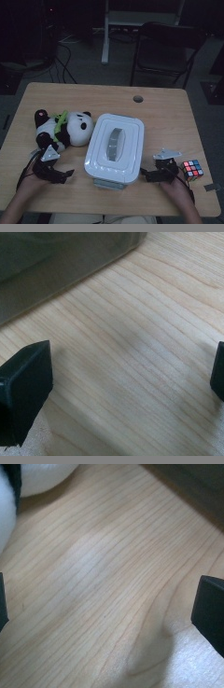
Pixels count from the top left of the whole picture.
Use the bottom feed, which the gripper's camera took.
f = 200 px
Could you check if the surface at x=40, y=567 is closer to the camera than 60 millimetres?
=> no
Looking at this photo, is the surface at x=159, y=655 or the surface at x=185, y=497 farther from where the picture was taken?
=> the surface at x=185, y=497
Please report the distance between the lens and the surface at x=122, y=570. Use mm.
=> 127 millimetres
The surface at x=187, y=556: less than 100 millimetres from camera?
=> no
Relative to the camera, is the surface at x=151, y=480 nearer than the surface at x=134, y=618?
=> no
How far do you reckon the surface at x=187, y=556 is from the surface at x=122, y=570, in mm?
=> 45 millimetres
